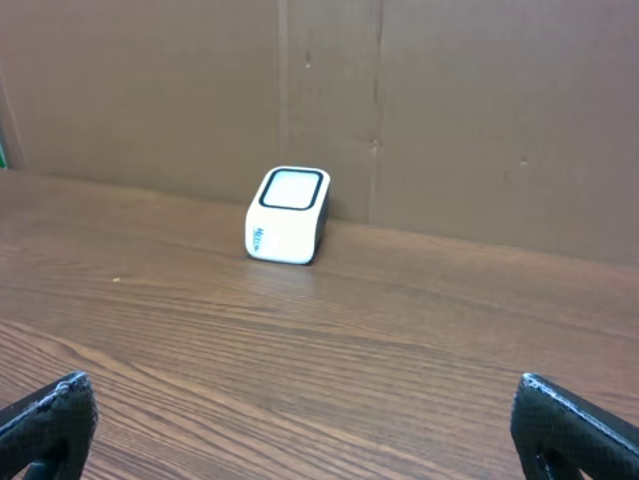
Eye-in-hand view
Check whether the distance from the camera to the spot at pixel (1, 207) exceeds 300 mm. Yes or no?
yes
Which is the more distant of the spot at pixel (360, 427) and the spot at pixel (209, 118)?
the spot at pixel (209, 118)
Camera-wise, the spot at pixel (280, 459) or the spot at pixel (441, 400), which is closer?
the spot at pixel (280, 459)
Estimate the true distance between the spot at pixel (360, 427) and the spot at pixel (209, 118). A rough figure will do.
545 mm
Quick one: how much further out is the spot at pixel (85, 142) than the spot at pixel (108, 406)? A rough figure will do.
489 mm
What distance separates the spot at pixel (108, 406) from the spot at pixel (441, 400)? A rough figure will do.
260 mm
